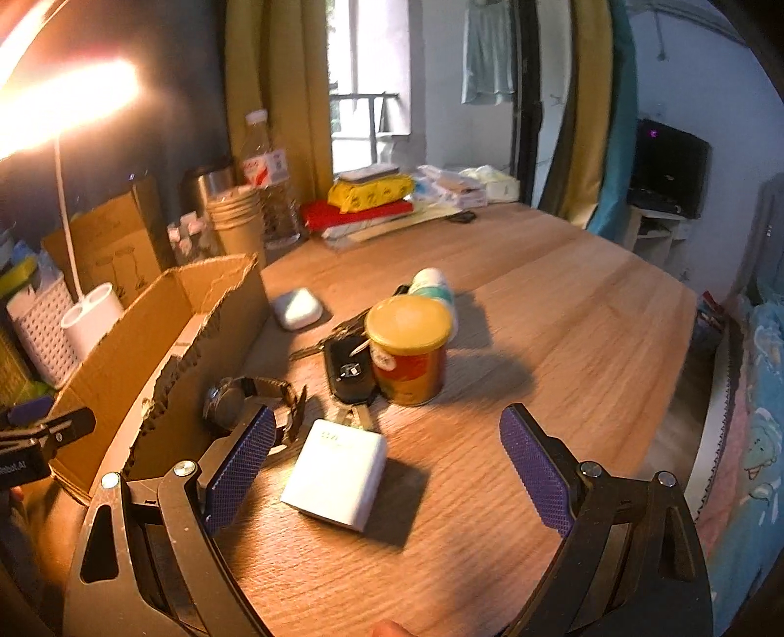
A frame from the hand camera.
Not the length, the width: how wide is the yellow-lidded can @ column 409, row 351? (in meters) approximately 0.051 meters
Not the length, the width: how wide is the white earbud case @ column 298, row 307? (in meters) approximately 0.046 meters
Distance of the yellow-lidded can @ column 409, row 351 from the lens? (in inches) approximately 7.1 inches
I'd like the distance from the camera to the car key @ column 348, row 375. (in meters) approximately 0.221 meters
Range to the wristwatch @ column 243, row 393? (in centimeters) approximately 20.6 centimeters
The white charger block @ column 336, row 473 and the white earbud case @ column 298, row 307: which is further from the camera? the white earbud case
